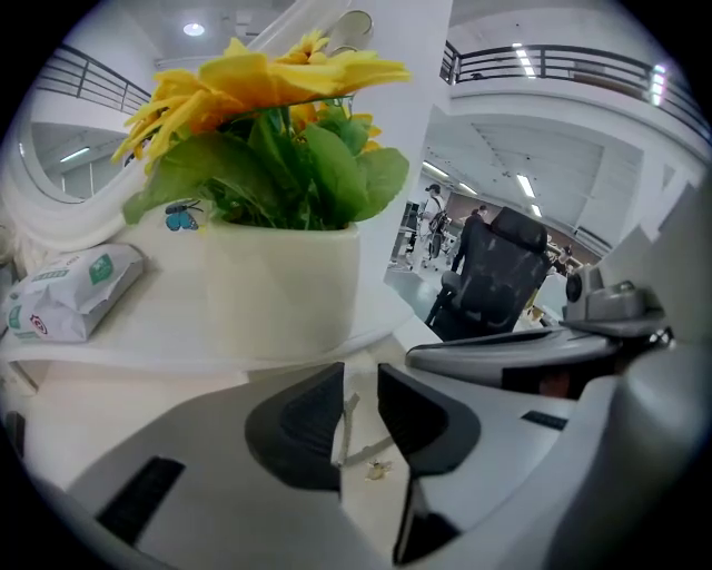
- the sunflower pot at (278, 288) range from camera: 69 mm.
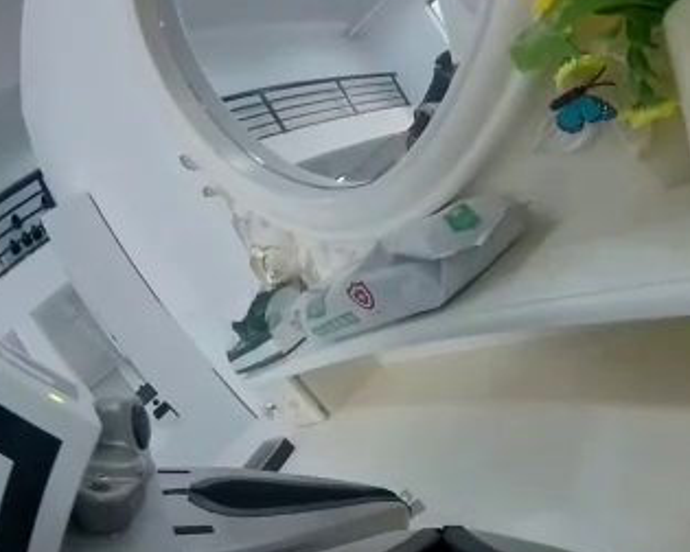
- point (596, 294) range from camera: 97 mm.
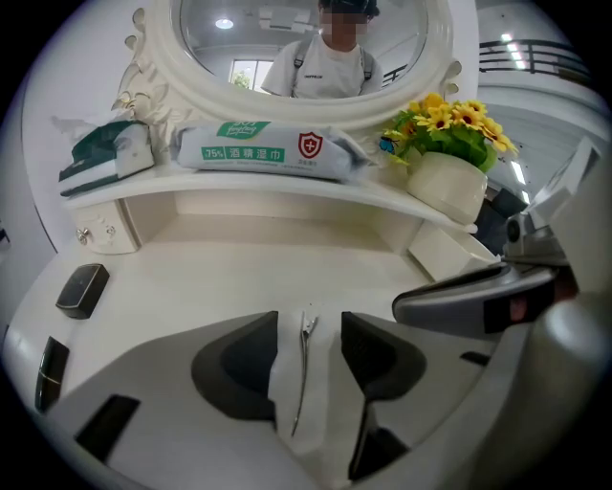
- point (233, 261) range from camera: 154 mm.
